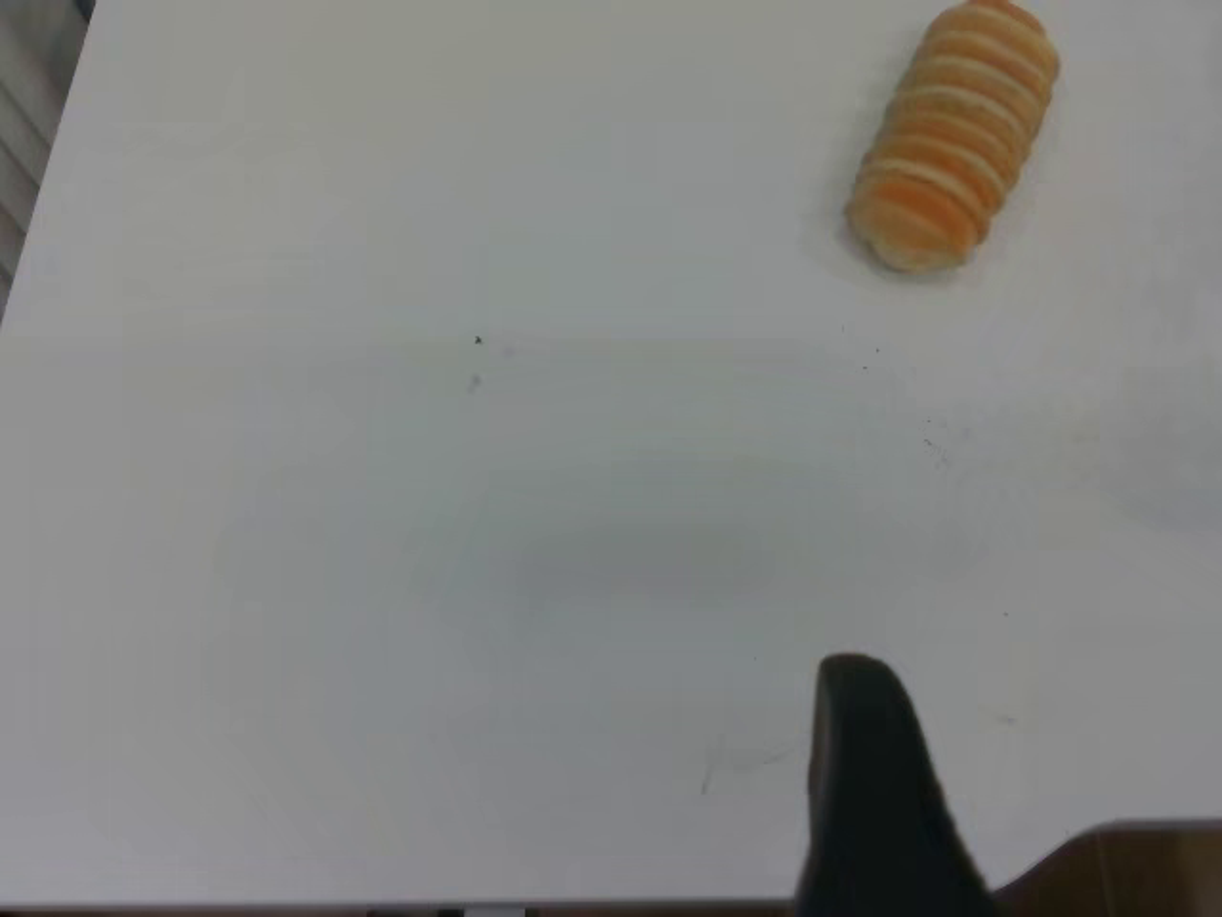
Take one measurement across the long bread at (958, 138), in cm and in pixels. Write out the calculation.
Real size ≈ 6.5 cm
Edge pixels: (886, 106), (1022, 167)
Size in the image = √((1022 − 886)² + (167 − 106)²) = 149 px
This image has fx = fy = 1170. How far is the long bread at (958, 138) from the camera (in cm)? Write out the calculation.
Depth = focal length × real size / size in the image = 1170 × 6.5 / 149 = 51.0 cm
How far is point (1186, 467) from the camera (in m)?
0.472
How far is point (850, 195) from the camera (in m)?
0.534
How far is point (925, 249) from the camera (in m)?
0.495
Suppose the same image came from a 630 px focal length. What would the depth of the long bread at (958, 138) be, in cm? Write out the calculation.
Depth = focal length × real size / size in the image = 630 × 6.5 / 149 = 27.5 cm
